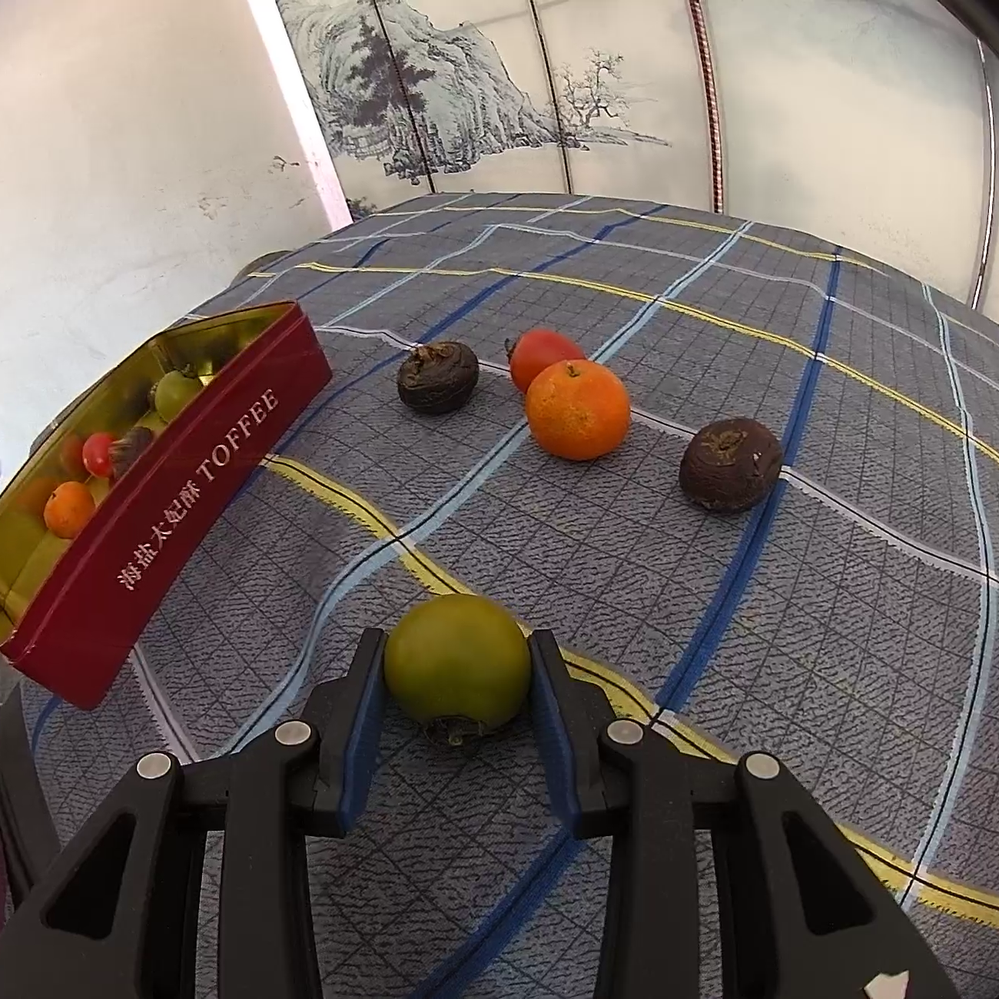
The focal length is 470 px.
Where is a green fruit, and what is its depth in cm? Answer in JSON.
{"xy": [457, 662], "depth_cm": 10.1}
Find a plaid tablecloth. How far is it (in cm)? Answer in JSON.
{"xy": [844, 615], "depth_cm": 10.9}
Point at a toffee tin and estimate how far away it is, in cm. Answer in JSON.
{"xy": [183, 492], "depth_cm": 18.3}
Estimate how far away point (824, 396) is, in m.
0.171
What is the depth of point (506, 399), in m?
0.212
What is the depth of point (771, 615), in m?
0.117
